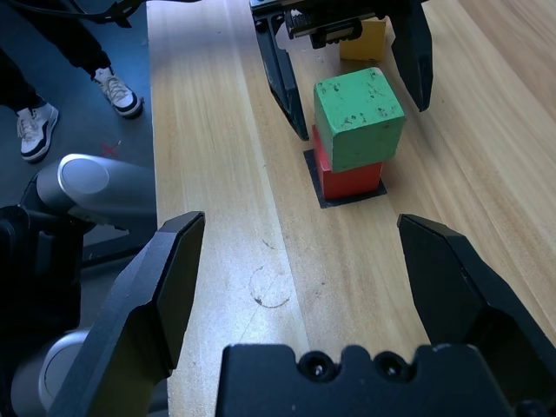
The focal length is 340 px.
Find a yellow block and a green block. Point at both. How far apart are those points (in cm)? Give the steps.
Yellow block: at (366, 48), depth ≈ 29.8 cm
Green block: at (360, 117), depth ≈ 18.2 cm
Gap across the image ≈ 10.0 cm
Depth gap = 29.8 − 18.2 = 11.6 cm
Distance = √(gap across the image² + depth gap²) = √(10.0² + 11.6²) = 15.3 cm
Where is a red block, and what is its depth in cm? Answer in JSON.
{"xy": [361, 180], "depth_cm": 23.2}
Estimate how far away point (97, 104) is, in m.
1.616
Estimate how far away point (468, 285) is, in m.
0.084
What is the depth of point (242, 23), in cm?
36.2
